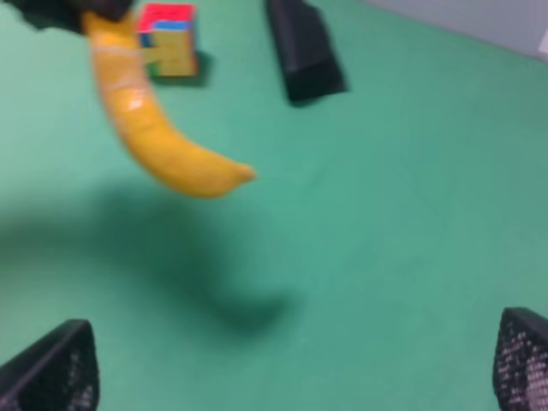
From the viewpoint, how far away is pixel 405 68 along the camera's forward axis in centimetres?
59.4

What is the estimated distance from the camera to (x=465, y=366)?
14.43 inches

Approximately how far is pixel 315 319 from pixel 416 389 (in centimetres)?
8.4

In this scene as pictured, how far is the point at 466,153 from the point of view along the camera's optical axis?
0.505 metres

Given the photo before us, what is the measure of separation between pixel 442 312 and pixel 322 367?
102 mm

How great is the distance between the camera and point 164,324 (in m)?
0.390

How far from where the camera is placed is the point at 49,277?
418mm

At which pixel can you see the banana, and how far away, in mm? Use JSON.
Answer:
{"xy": [146, 128], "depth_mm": 327}

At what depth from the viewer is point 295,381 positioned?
360mm

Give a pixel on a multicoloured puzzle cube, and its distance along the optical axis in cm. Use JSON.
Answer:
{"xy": [169, 38], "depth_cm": 56.2}

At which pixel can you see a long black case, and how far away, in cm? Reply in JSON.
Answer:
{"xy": [304, 47], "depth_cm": 55.1}

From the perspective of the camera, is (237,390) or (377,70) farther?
(377,70)

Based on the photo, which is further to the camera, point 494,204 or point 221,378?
point 494,204

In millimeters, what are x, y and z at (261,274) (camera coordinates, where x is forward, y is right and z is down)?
(416, -12, 55)

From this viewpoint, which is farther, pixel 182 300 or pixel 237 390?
pixel 182 300

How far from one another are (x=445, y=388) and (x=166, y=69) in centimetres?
43.0

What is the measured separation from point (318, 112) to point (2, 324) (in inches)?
13.60

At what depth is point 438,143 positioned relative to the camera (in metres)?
0.514

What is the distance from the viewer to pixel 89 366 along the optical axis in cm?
12.0

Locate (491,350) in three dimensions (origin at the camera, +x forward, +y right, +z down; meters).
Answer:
(0.374, 0.152, 0.103)
